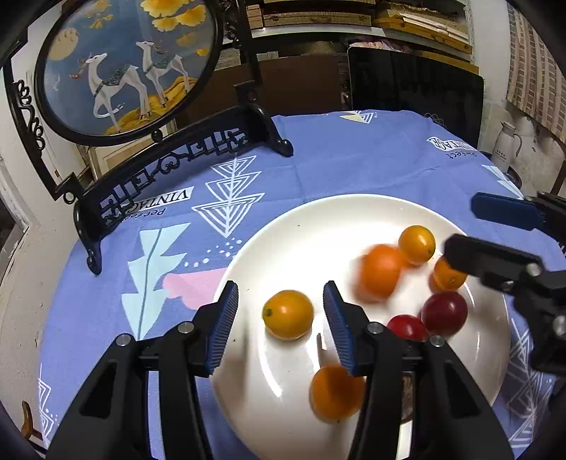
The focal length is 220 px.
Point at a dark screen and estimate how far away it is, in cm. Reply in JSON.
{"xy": [417, 88], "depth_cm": 75.5}
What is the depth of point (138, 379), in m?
0.050
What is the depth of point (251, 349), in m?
0.146
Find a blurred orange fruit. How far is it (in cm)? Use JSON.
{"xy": [336, 393], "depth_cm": 9.7}
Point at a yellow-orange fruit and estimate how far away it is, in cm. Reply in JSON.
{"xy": [288, 313], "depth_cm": 13.2}
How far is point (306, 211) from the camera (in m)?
0.209
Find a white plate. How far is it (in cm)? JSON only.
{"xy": [283, 230], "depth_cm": 20.0}
